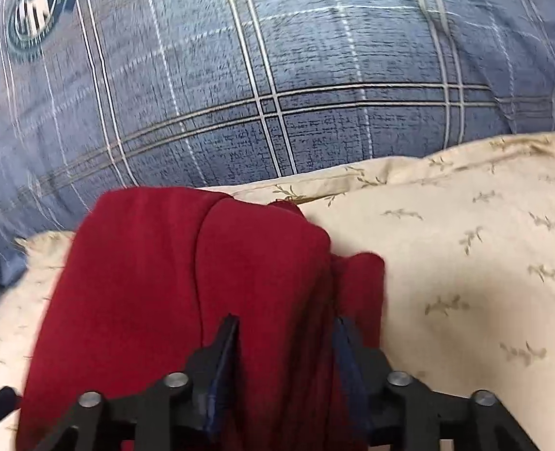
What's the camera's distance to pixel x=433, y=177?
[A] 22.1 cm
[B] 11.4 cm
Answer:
A
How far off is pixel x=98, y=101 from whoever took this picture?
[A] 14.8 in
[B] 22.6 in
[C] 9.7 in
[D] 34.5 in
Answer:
C
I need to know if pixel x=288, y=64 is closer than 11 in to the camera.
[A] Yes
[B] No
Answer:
A
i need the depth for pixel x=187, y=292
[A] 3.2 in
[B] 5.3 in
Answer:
B
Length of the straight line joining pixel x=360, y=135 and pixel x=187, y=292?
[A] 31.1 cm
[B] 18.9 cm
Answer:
B
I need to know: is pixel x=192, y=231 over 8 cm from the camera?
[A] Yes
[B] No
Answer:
A
